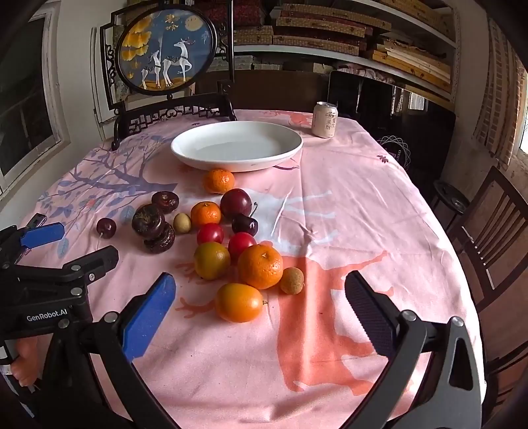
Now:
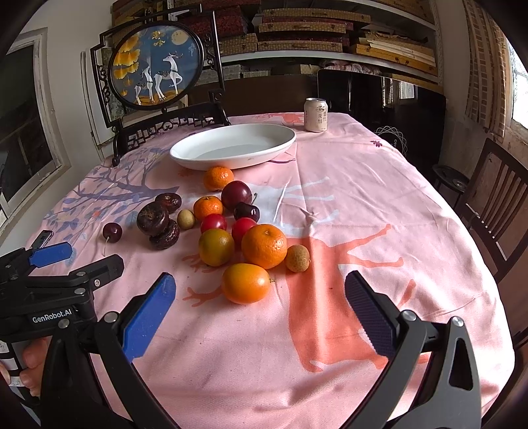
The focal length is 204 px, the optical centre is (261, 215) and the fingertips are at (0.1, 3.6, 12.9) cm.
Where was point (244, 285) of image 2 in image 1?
[237, 305]
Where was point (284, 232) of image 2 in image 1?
[281, 250]
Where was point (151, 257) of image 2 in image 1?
[145, 260]
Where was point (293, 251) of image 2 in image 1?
[289, 274]
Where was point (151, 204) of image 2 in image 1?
[148, 205]
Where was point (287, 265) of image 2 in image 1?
[281, 287]
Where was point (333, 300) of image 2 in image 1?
[322, 325]
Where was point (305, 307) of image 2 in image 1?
[294, 330]
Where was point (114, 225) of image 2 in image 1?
[108, 221]
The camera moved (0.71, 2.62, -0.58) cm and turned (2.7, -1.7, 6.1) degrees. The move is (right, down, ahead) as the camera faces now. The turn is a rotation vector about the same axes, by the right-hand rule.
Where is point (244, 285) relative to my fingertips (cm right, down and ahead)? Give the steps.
In image 1: (237, 305)
Lens distortion: too large to triangulate
Estimated depth ≈ 14.9 cm
Right of the camera ≈ -1.3 cm
Down from the camera ≈ 5.4 cm
Offset = (right, down, depth) - fingertips = (-1.3, 5.4, 14.9) - (0.1, 3.6, 12.9) = (-1.4, 1.8, 2.0) cm
Between the fingers? no
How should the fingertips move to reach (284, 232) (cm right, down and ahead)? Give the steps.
In image 1: (281, 250)
Lens distortion: small
With the camera's turn undone = (281, 250) rotated by (-2.7, 1.7, -6.1) degrees = (292, 257)
Parallax in y = 257 - 232 = 25 px
Pixels from centre = 257 - 215 = 42 px
Depth = (focal length · move down - pixels from centre · move ahead) / parallax = (204 · 2.62 - 42 · (-0.58)) / 25 = (534.48 - (-24.36)) / 25 = 558.84 / 25 = 22.4 cm
Right of the camera = (x - centre x) · depth / focal length = (284 - 261) · 22.4 / 204 = 2.5 cm
Down from the camera = (y - centre y) · depth / focal length = (232 - 215) · 22.4 / 204 = 1.9 cm
Offset = (right, down, depth) - fingertips = (2.5, 1.9, 22.4) - (0.1, 3.6, 12.9) = (2.4, -1.7, 9.5) cm
Between the fingers? no
